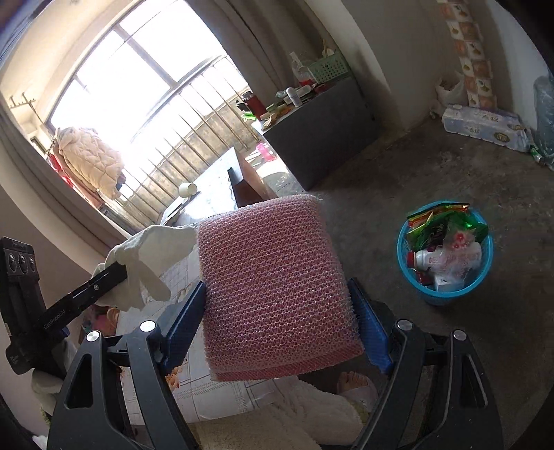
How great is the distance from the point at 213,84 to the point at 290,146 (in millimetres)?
1430

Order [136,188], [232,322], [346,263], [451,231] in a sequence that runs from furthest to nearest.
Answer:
1. [136,188]
2. [346,263]
3. [451,231]
4. [232,322]

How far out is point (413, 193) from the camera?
722mm

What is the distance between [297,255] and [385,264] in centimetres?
65.6

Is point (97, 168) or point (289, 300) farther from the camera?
point (97, 168)

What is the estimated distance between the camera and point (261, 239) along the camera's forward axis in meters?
0.11

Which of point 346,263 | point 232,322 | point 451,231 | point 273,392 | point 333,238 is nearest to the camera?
point 232,322

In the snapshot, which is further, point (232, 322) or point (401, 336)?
point (232, 322)

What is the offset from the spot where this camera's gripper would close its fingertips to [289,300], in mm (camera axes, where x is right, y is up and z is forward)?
(5, 3, -33)

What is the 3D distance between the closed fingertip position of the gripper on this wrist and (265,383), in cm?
12.9

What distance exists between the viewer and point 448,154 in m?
0.69

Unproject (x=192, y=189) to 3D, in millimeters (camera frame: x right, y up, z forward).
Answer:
(-356, 170, 857)

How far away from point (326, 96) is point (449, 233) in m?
0.82

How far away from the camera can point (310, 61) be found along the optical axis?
85.9 cm

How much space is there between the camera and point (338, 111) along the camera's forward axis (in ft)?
2.97

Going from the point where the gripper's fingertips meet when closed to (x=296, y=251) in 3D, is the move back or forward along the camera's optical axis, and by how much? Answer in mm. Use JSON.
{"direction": "back", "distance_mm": 22}

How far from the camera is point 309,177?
1097mm

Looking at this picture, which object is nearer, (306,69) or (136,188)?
(306,69)

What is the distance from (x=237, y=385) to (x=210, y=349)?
0.14m

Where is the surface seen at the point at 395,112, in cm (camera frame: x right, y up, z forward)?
(65.0, 62.8, 89.1)

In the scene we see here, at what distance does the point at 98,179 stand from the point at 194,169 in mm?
1085

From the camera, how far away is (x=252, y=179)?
790 mm

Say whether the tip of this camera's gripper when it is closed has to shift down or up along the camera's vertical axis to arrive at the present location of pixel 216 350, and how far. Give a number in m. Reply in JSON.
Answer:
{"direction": "down", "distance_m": 0.025}

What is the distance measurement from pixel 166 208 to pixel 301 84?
6.849ft

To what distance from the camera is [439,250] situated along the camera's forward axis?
355 mm

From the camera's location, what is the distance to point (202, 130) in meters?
1.96

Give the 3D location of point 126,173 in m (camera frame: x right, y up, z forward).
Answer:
(-1.698, 0.625, 1.939)
